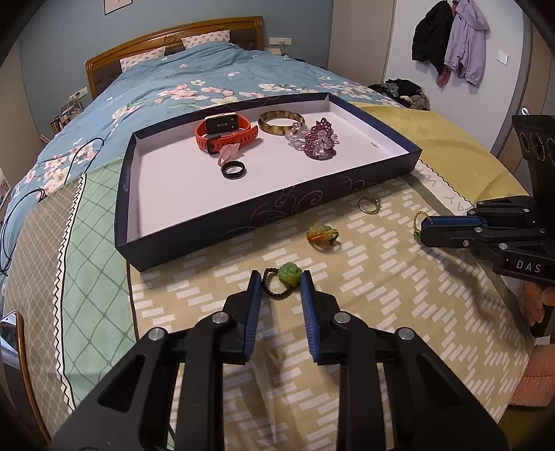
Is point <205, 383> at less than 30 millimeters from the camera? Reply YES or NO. NO
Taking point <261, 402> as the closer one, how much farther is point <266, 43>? 1575 millimeters
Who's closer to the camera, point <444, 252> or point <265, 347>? point <265, 347>
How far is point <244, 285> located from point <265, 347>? 41 millimeters
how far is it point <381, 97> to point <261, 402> 1000 millimeters
